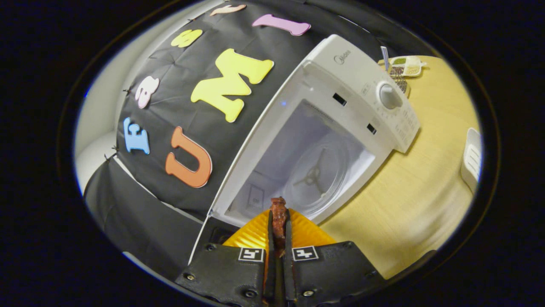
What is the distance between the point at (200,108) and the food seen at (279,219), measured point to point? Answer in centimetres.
Roughly 64.8 cm.
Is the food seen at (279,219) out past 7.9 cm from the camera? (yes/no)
Yes.
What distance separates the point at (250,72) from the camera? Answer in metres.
Roughly 0.487 m.
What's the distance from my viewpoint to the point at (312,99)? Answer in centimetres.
Roughly 15.2 cm.
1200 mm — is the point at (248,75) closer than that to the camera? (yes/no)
Yes.
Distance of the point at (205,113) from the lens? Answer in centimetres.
Roughly 54.9 cm.
